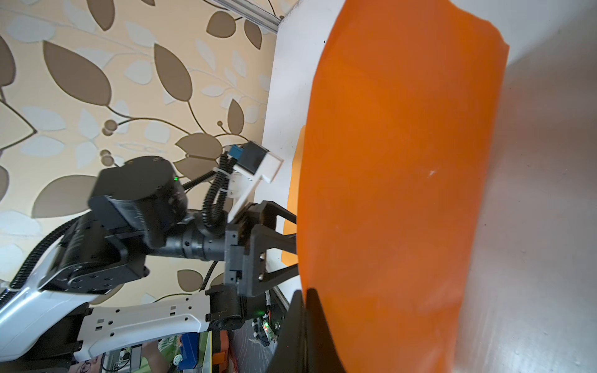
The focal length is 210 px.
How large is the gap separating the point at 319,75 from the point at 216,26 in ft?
2.549

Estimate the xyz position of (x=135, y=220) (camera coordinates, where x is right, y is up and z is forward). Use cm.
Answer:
(-17.9, -3.8, 21.9)

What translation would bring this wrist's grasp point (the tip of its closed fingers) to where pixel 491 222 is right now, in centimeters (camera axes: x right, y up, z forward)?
(16.3, 1.8, 8.8)

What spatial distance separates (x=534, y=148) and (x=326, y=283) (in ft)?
0.641

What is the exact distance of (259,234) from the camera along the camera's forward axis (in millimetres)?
229

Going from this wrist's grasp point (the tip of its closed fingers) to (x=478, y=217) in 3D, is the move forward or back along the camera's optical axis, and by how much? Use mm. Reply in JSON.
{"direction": "forward", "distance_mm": 95}

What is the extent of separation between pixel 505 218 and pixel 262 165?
24.3 centimetres

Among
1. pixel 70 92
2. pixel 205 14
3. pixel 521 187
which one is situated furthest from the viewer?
pixel 205 14

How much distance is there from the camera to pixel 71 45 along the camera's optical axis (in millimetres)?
512

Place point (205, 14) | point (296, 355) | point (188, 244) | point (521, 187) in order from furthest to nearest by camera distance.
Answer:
1. point (205, 14)
2. point (188, 244)
3. point (521, 187)
4. point (296, 355)

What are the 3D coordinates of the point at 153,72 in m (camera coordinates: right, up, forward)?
(-0.437, 0.295, 0.599)

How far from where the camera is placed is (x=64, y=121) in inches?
20.74

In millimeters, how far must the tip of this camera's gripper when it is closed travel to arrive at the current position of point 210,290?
470

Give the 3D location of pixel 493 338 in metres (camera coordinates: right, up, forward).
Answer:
(0.157, -0.124, 0.174)

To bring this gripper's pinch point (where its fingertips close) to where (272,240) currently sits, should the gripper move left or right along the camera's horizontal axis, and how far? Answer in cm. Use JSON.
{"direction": "left", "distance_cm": 3.6}

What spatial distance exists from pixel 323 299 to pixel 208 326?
466mm

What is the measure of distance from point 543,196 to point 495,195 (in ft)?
0.092

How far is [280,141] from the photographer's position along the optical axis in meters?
0.581

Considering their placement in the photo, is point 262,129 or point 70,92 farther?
point 262,129

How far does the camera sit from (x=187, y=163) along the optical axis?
679 millimetres

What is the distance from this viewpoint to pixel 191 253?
261mm

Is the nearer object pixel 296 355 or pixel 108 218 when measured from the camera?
pixel 296 355

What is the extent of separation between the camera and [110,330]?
0.364 metres

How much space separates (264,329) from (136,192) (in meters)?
0.460

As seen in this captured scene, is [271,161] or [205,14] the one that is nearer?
[271,161]

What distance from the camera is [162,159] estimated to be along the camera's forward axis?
24.8 cm

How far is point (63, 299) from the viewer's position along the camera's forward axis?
23.8 centimetres
